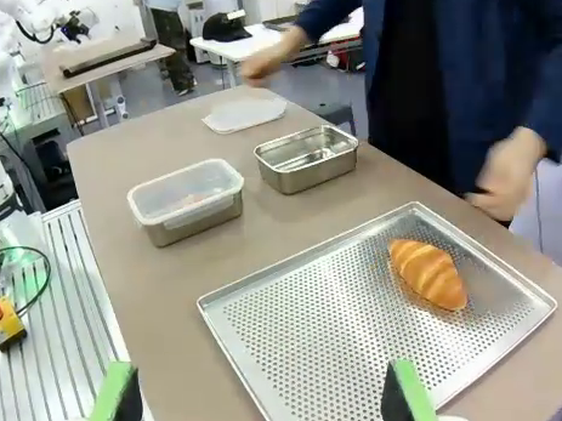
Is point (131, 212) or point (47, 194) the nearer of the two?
point (131, 212)

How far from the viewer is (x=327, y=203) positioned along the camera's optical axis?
76.9 centimetres

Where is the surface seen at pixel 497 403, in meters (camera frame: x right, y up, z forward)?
(0.249, -0.214, 0.425)

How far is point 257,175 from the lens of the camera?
2.851 feet

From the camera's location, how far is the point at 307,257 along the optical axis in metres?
0.653

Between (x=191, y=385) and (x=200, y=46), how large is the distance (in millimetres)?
1735

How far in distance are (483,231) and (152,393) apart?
0.554 metres

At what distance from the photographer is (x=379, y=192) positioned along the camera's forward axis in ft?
2.560

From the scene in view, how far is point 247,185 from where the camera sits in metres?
0.845

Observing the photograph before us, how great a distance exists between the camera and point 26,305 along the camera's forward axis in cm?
81.1

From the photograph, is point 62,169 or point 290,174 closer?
point 290,174

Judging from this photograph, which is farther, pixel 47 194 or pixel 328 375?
pixel 47 194

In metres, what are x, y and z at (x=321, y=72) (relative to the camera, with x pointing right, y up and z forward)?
(0.370, 1.267, 3.886)

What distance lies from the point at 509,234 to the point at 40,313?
898mm

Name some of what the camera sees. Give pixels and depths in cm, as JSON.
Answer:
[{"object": "perforated tray", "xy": [334, 356], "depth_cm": 50.6}, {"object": "croissant", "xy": [429, 273], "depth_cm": 54.8}]

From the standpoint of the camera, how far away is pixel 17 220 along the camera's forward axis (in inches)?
36.32

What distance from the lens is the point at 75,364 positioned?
684mm

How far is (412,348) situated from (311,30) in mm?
755
